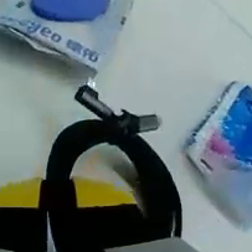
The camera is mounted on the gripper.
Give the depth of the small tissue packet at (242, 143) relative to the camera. About 232mm
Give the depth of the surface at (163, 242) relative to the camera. About 73mm
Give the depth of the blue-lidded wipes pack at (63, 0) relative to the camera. About 229mm
